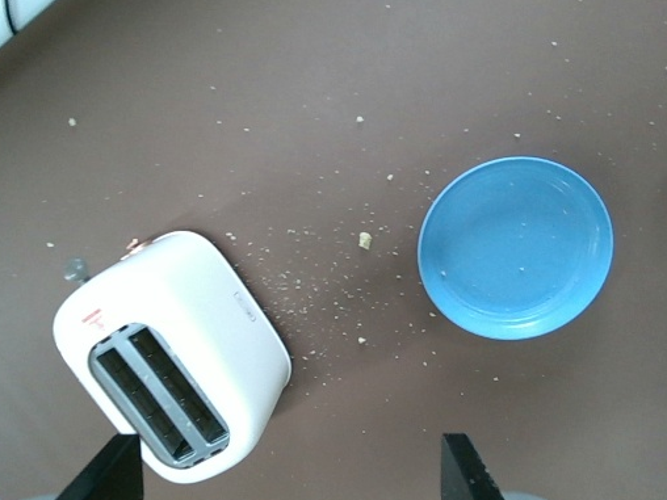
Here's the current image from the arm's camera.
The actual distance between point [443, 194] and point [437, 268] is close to 8.5 centimeters.
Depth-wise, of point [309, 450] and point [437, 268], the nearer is point [437, 268].
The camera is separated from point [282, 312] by 60.7 centimeters.
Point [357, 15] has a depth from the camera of 51.5 centimeters.
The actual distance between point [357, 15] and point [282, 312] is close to 33.8 centimeters.
